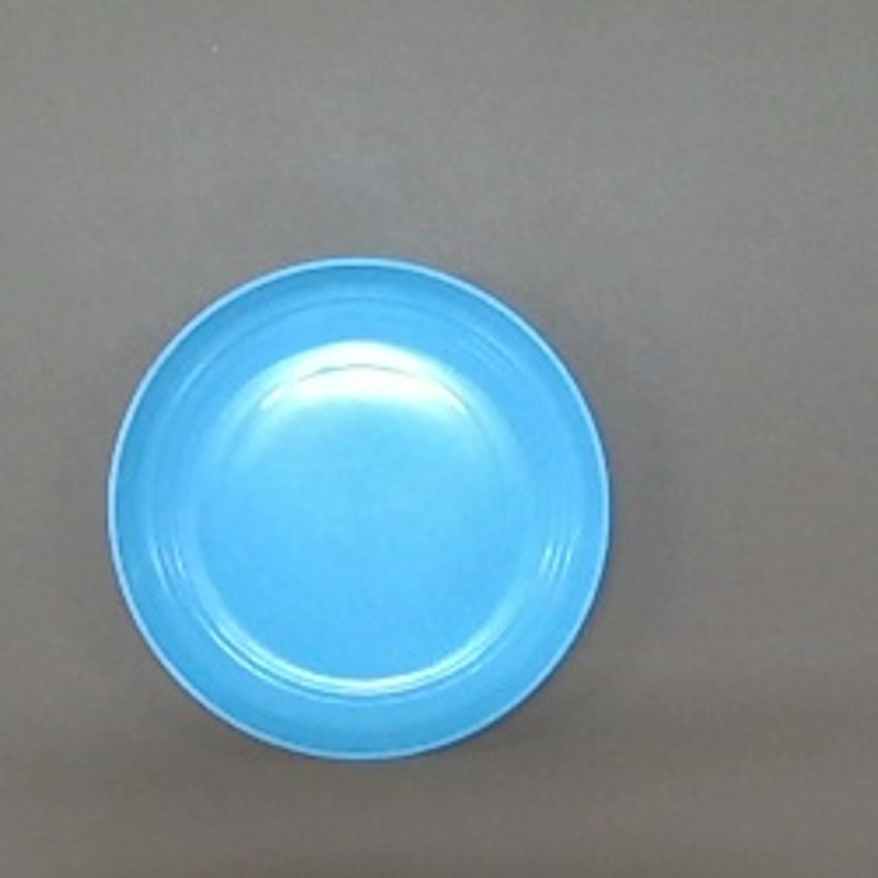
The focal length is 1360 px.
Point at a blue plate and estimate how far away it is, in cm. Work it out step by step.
Location: (358, 501)
Edge pixels: (358, 260), (358, 757)
Apparent size = 757 - 260 = 497 px
Actual size: about 19.6 cm
Distance = focal length * actual size / apparent size = 1360 * 19.6 / 497 = 53.6 cm
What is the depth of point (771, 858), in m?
0.568
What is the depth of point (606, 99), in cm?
53.8
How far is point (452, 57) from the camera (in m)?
0.537
